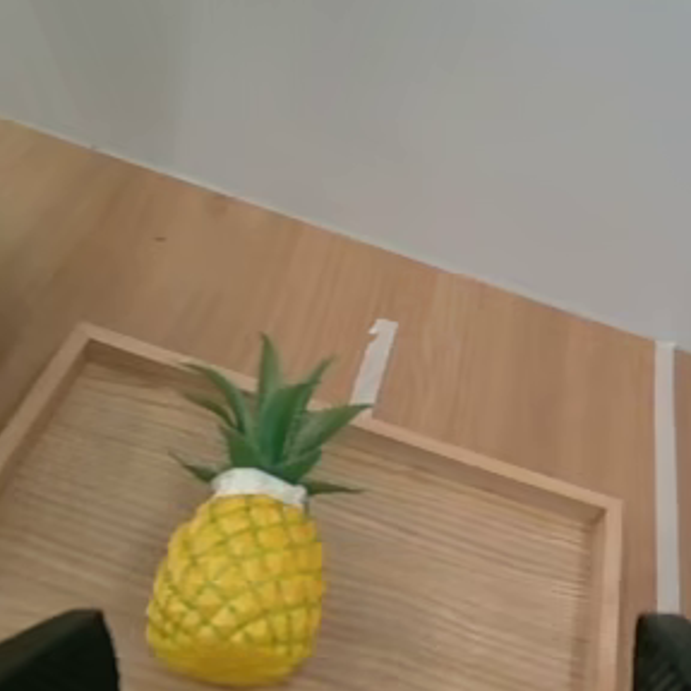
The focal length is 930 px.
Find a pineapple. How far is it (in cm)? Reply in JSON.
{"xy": [238, 593], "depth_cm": 30.5}
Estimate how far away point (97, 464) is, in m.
0.382
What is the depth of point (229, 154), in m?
0.514
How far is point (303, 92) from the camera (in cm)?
48.2
